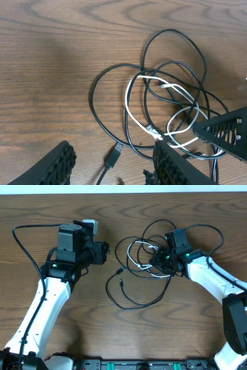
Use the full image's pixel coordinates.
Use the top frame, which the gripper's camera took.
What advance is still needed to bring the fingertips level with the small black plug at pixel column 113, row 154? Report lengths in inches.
The forward distance from the fingertips along the gripper's pointing direction to the small black plug at pixel column 113, row 154 is 5 inches.
